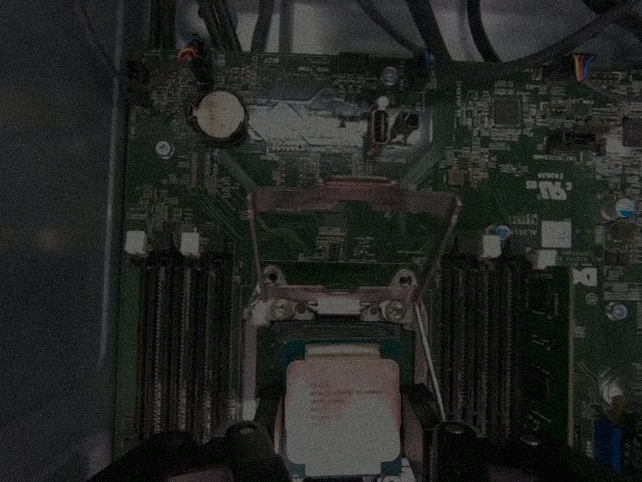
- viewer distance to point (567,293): 138 mm.
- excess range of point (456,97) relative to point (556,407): 32 mm.
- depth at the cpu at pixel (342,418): 144 mm.
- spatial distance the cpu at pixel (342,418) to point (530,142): 141 mm.
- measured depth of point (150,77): 169 mm.
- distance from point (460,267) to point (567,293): 40 mm.
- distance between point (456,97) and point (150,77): 133 mm.
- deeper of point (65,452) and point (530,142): Point (530,142).
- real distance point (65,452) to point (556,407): 174 mm.
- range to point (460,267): 166 mm.
